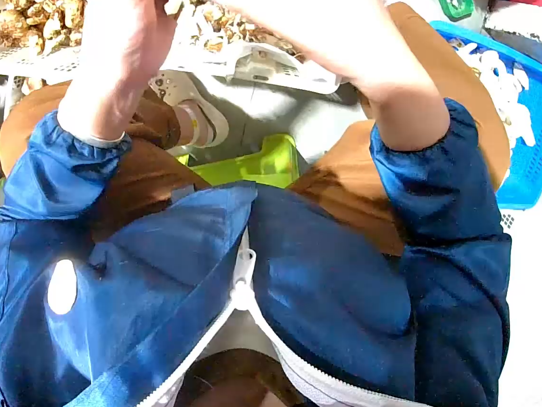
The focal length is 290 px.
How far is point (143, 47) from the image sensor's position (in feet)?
0.568

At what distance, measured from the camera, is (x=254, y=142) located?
0.802 m

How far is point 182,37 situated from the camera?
39.5 centimetres

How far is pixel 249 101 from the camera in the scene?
2.405ft

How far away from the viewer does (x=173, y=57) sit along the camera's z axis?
0.397 metres

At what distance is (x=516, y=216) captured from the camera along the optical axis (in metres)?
0.717

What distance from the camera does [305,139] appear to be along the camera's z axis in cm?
81.1

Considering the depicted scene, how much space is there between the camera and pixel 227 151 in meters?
0.832

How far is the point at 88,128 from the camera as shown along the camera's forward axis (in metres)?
0.195
